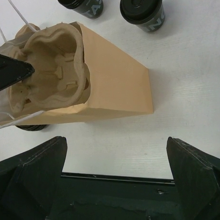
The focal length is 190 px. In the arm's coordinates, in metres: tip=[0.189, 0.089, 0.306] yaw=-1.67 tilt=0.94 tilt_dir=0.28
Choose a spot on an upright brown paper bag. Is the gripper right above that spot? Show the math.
Upright brown paper bag: pixel (117, 81)
Spot straight below the gripper: (177, 110)
Gap right in the image ≈ -0.063 m
Gap up in the image ≈ 0.051 m
Image right, in the arm's axes = (cos(yaw), sin(yaw)) = (cos(-1.67), sin(-1.67)) = (-0.099, -0.995)
Image up, in the arm's axes = (-sin(yaw), cos(yaw)) = (0.995, -0.099)
Move = gap right × image right + gap up × image up = -0.063 × (-0.099, -0.995) + 0.051 × (0.995, -0.099) = (0.057, 0.058) m
Target = tip + move = (0.189, 0.089) + (0.057, 0.058) = (0.246, 0.147) m
Distance to move = √(0.057² + 0.058²) = 0.081 m
Lined up (within 0.02 m)? 0.081 ≥ 0.02, so no
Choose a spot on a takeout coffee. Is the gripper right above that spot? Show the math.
Takeout coffee: pixel (141, 10)
Spot straight below the gripper: (177, 110)
Gap right in the image ≈ -0.053 m
Gap up in the image ≈ 0.197 m
Image right, in the arm's axes = (cos(yaw), sin(yaw)) = (cos(-1.67), sin(-1.67)) = (-0.099, -0.995)
Image up, in the arm's axes = (-sin(yaw), cos(yaw)) = (0.995, -0.099)
Move = gap right × image right + gap up × image up = -0.053 × (-0.099, -0.995) + 0.197 × (0.995, -0.099) = (0.201, 0.033) m
Target = tip + move = (0.189, 0.089) + (0.201, 0.033) = (0.390, 0.122) m
Distance to move = √(0.201² + 0.033²) = 0.204 m
Lined up (within 0.02 m)? 0.204 ≥ 0.02, so no
